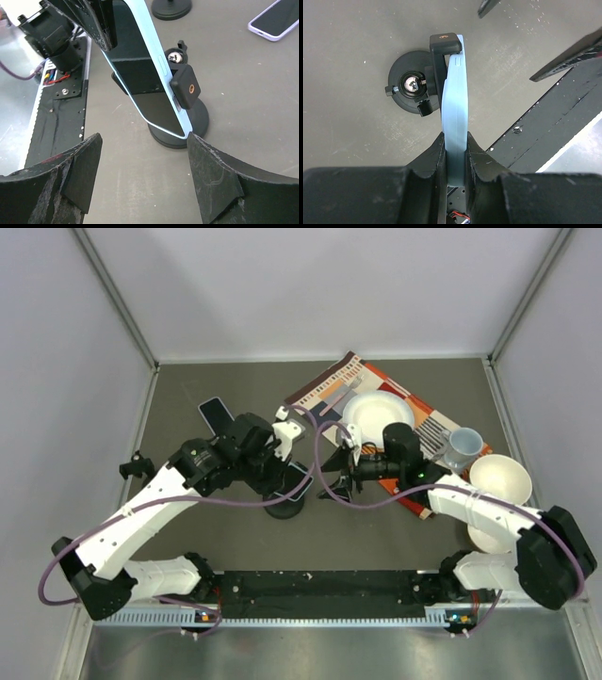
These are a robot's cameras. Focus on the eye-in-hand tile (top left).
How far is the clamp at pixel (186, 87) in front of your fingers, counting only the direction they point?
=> roughly 1.2 in
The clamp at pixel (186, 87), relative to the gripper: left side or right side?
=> right
